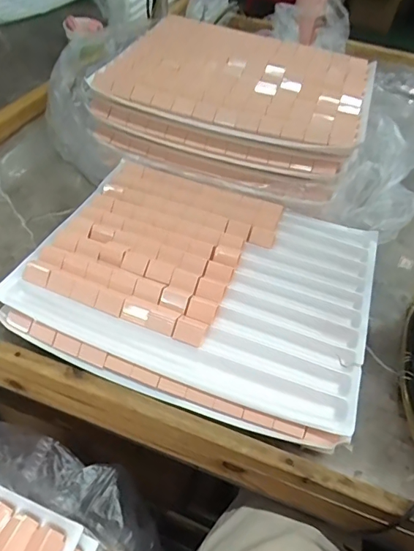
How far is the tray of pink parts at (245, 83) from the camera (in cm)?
65.2
